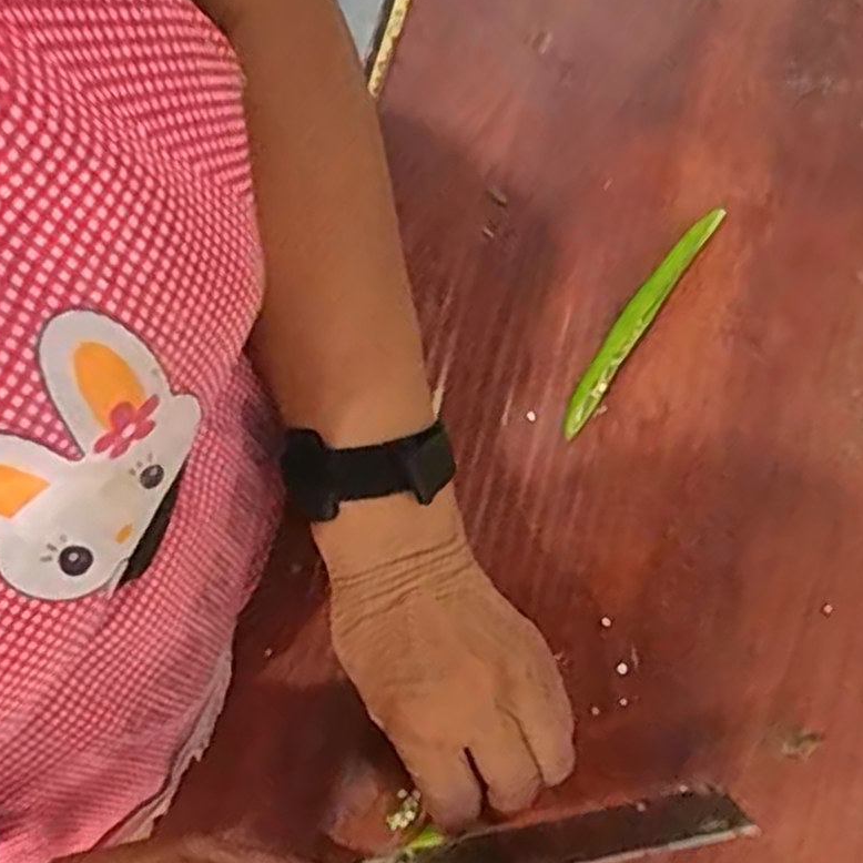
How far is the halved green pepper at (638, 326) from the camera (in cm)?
42.3
